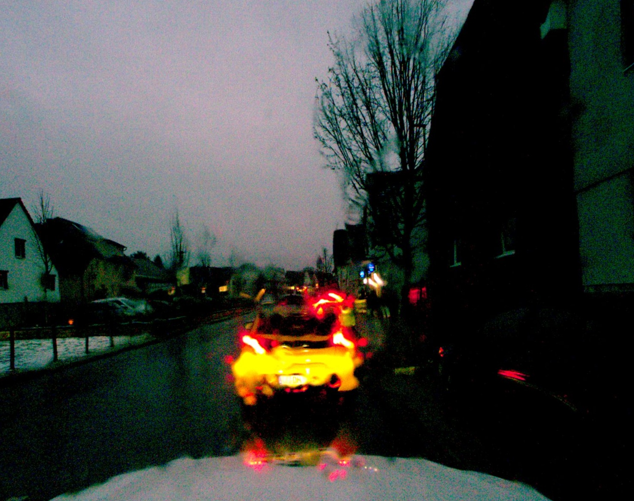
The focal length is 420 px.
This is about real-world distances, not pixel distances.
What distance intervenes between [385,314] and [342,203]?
13.8 m

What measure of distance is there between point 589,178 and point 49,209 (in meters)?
19.8

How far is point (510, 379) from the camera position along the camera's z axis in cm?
363

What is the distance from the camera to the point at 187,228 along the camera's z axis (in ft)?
79.1

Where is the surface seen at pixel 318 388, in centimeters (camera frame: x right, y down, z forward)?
(0, 186, 556)

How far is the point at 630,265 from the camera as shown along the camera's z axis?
301 inches

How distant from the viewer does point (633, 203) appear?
7.65 metres

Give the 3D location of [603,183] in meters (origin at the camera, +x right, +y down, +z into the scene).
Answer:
(5.30, -1.19, 8.37)

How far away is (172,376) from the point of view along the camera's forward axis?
26.0 feet

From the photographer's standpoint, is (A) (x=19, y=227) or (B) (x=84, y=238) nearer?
(A) (x=19, y=227)

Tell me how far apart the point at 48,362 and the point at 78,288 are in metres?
36.3

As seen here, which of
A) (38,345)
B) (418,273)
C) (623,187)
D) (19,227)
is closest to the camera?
(623,187)

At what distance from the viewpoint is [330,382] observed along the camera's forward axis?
556cm

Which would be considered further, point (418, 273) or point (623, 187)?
point (418, 273)

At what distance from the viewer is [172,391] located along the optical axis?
662cm

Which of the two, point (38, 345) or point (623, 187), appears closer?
point (623, 187)

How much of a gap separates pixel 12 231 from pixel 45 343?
1970 centimetres

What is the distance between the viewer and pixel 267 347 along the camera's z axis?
572cm

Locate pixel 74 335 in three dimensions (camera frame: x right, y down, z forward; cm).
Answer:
(-983, 335, 1590)

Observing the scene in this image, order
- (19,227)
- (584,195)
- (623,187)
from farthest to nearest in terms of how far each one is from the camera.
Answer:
(19,227)
(584,195)
(623,187)

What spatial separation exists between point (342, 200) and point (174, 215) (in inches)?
644

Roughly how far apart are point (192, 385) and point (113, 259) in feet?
155

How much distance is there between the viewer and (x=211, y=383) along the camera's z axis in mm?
7207
